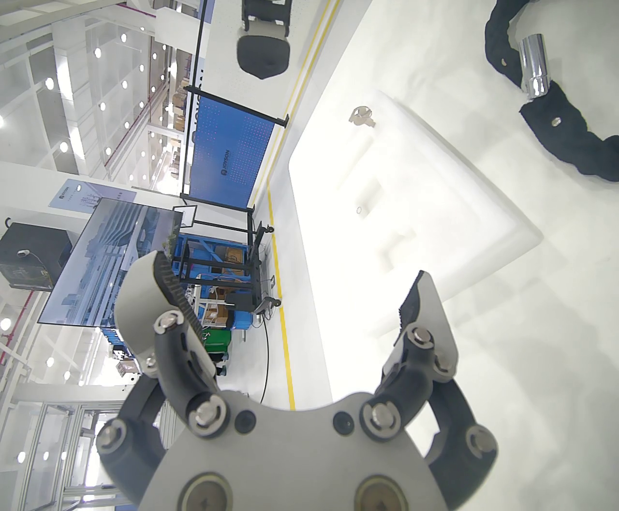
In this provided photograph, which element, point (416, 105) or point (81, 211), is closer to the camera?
point (416, 105)

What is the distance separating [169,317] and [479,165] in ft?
0.959

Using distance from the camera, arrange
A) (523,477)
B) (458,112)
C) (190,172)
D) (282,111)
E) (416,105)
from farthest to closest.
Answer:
(190,172) → (282,111) → (416,105) → (458,112) → (523,477)

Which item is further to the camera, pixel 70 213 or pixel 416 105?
pixel 70 213

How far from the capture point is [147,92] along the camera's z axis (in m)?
4.713

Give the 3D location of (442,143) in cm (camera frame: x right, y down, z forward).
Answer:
(17.1, -13.6, 26.2)

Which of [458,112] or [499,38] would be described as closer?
[499,38]

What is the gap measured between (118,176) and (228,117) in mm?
2886

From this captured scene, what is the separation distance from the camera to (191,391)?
68 mm

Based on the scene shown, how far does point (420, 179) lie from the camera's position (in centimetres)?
23.9

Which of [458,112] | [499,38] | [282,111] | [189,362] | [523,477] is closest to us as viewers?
[189,362]

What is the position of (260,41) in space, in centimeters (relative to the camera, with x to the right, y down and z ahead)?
(-3.1, -19.3, 19.5)

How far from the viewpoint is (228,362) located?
13.111 feet

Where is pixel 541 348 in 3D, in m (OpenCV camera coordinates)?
(0.181, 0.065, 0.157)

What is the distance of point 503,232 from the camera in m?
0.160

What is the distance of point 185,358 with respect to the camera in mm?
75

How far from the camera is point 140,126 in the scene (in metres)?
4.762

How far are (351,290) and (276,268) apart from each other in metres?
2.241

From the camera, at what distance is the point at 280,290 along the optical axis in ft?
7.756

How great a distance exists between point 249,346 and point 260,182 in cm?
240.2

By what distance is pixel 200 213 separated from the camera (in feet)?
11.636

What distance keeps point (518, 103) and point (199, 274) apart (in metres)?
2.775

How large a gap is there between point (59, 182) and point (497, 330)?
409.7 centimetres
